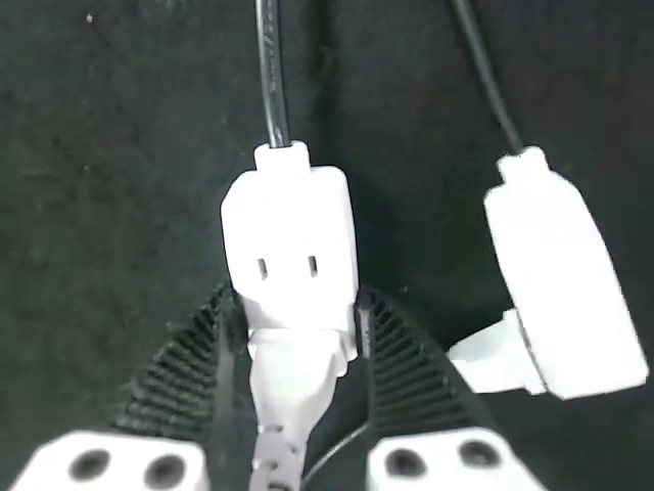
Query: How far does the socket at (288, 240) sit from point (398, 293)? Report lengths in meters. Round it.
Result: 0.04 m
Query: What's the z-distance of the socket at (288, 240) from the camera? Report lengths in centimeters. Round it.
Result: 11 cm
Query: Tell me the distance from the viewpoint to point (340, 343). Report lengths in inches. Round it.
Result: 5 in
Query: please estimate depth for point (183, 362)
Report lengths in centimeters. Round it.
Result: 10 cm
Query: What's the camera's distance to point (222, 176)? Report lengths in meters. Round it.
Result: 0.12 m
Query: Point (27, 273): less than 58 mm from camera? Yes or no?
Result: No
